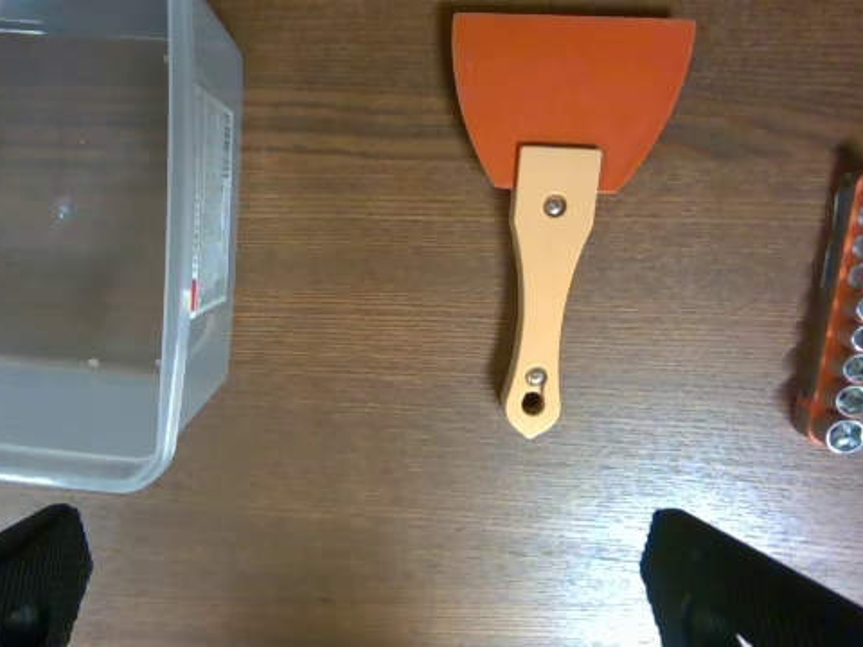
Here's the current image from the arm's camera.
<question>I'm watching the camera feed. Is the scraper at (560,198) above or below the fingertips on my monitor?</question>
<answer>above</answer>
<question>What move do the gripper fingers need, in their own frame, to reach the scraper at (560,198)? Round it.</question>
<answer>0.09 m to the right, 0.02 m up, 0.18 m forward</answer>
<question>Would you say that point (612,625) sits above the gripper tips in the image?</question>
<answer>no</answer>
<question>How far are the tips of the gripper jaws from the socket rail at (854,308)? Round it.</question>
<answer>approx. 0.26 m</answer>
